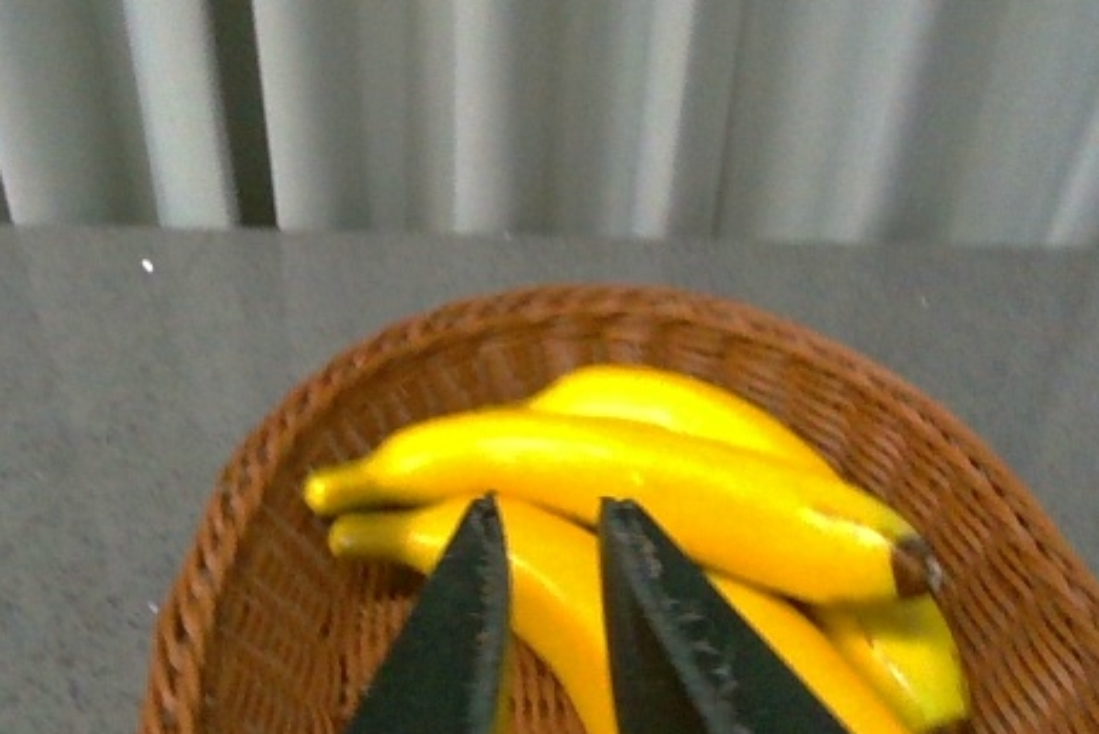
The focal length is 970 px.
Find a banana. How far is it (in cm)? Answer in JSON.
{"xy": [725, 500], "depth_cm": 29.8}
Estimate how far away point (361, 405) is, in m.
0.367
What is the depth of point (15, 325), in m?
0.511
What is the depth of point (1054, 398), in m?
0.461
